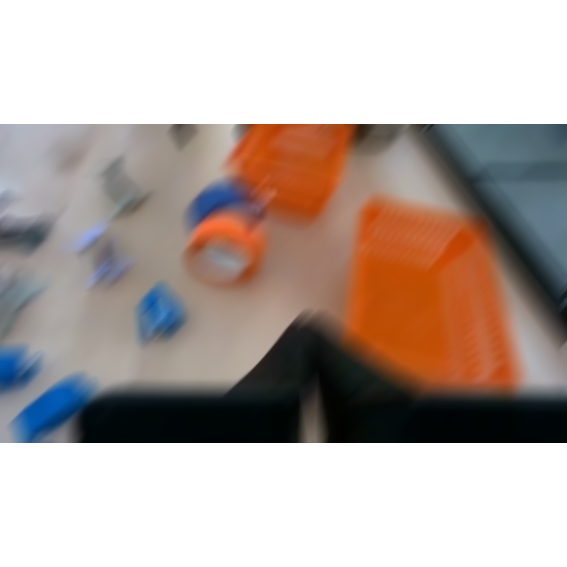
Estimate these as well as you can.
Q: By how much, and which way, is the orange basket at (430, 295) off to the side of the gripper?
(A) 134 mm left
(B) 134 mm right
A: B
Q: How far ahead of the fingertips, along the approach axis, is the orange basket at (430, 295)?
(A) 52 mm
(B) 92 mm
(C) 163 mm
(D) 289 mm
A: C
